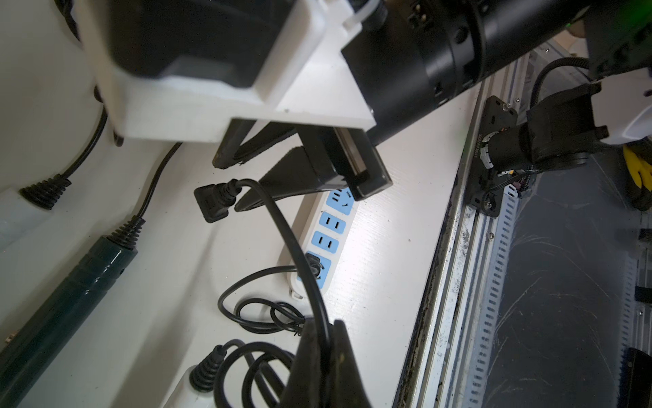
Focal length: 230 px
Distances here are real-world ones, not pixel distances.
For the log: distance between point (209,271) and point (378,371)? Round it.
26 cm.

What is the Euclidean distance between point (475,73) and point (512,190)? Round it.
41 cm.

the depth at point (144,235)? Round it.
24 cm.

Who is nearer to the camera, point (103,372) or point (475,73)?
Point (475,73).

